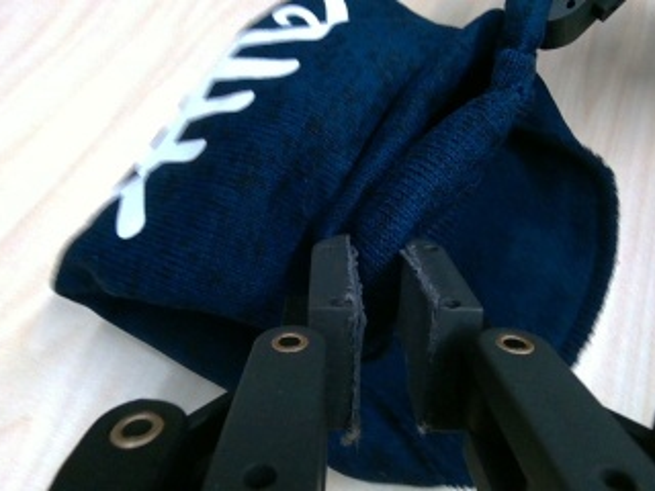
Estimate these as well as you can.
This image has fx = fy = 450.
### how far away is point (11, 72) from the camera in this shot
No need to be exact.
22 centimetres

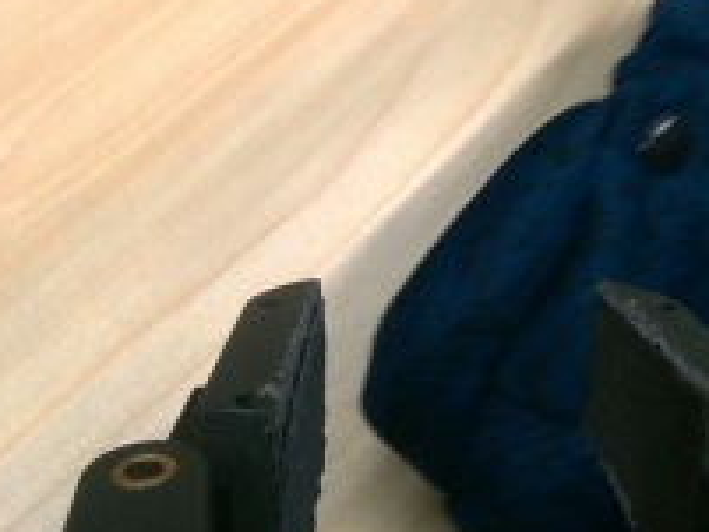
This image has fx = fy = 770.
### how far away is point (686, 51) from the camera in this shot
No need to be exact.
19 centimetres

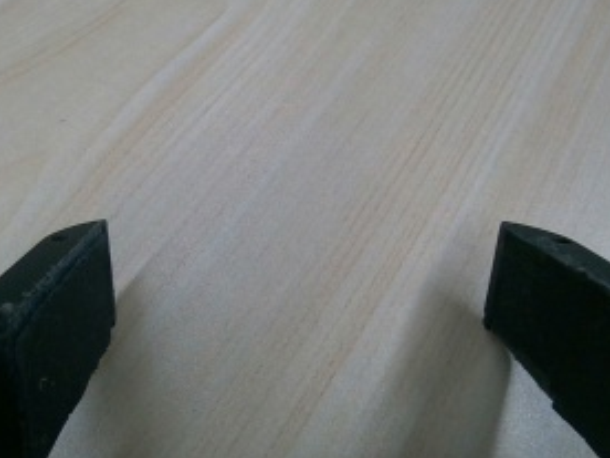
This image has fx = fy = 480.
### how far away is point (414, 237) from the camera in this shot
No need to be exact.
12 centimetres

